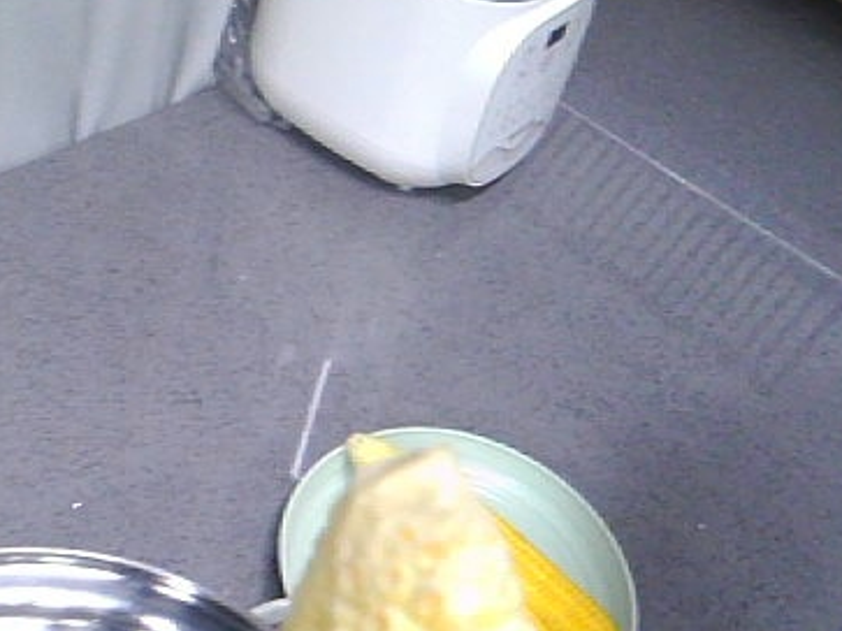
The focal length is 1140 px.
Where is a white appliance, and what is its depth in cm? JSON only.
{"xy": [425, 70], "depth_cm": 75.1}
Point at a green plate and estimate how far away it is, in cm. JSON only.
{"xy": [518, 486], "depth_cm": 65.7}
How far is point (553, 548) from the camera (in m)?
0.641
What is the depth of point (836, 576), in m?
0.710
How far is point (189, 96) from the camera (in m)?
0.846
